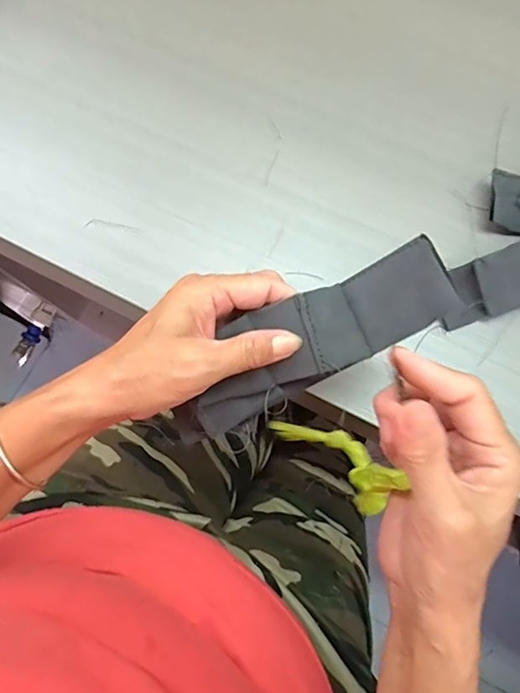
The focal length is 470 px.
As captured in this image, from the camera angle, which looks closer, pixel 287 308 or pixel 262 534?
pixel 287 308

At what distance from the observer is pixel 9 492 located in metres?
0.275

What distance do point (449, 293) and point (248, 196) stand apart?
0.202 meters

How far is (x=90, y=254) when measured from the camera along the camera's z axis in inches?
15.11

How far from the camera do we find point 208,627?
289mm

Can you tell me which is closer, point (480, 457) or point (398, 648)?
point (480, 457)

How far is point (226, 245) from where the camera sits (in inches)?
15.02

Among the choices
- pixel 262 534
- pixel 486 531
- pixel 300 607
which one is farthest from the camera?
pixel 262 534

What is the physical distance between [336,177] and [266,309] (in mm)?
187

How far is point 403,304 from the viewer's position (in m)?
0.256

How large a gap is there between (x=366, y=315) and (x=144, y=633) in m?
0.210

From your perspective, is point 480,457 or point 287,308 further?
point 287,308

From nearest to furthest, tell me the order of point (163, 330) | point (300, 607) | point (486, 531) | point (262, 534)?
point (486, 531)
point (163, 330)
point (300, 607)
point (262, 534)

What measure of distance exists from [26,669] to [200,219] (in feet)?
1.011

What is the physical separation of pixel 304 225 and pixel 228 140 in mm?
97

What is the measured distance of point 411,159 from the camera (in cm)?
40.0

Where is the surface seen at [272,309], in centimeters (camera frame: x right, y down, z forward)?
(0.7, -2.1, 26.6)

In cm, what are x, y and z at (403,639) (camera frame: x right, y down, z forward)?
(7.4, 15.2, 24.7)

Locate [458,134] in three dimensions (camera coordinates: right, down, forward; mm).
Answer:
(168, -180, 402)

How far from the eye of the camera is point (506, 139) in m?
0.398

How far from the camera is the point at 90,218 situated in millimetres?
391

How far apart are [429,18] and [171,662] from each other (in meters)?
0.540

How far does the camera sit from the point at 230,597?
1.023 ft
